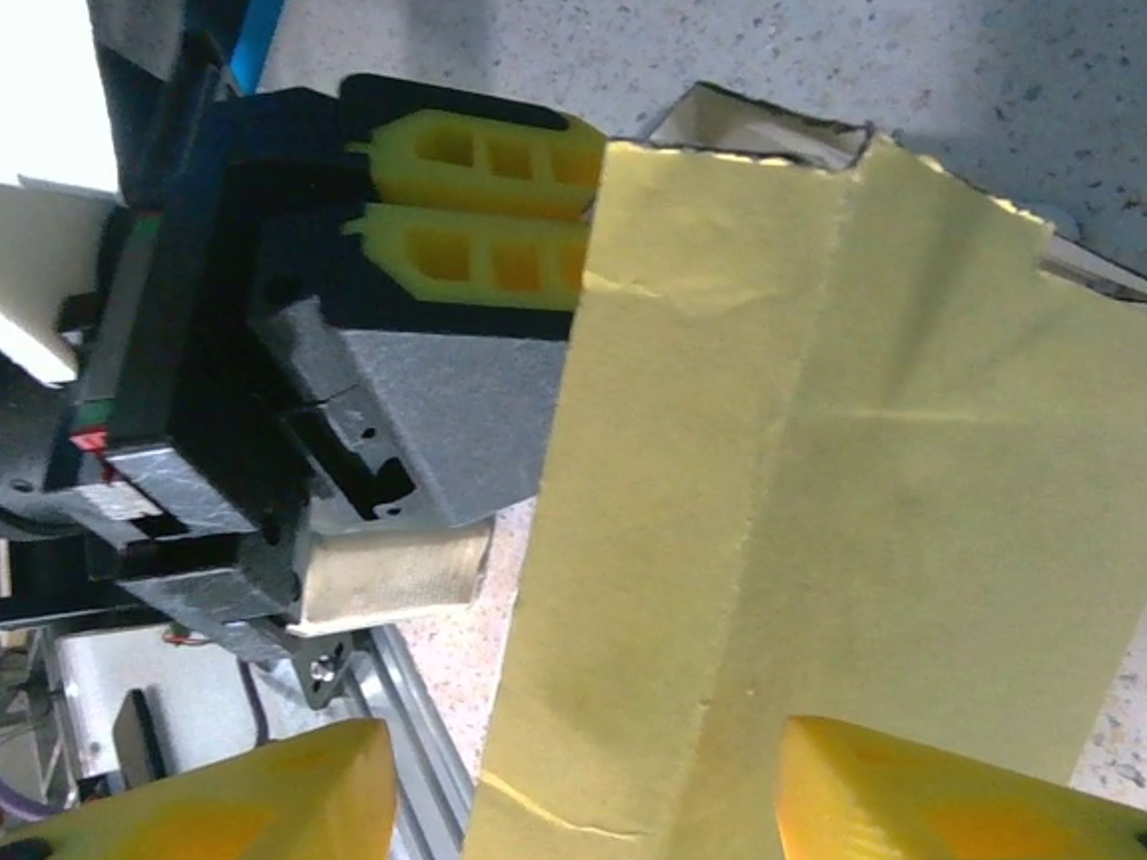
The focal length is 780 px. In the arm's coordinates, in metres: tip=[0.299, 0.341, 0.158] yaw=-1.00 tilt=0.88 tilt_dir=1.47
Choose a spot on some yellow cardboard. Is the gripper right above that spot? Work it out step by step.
Yellow cardboard: pixel (873, 474)
Going straight down, the gripper lands at: (597, 752)
Gap right in the picture ~ 0.025 m
Gap up in the picture ~ 0.033 m
Picture right, in the arm's axes = (cos(yaw), sin(yaw)) = (cos(-1.00), sin(-1.00)) = (0.540, -0.841)
Picture up, in the arm's axes = (-sin(yaw), cos(yaw)) = (0.841, 0.540)
Move = gap right * picture right + gap up * picture up = 0.025 * (0.540, -0.841) + 0.033 * (0.841, 0.540) = (0.041, -0.003) m
Goal = tip + move = (0.299, 0.341) + (0.041, -0.003) = (0.340, 0.338) m
Length of the move = sqrt(0.041**2 + (-0.003)**2) = 0.041 m
Lined up (within 0.02 m)? 0.041 >= 0.02, so no
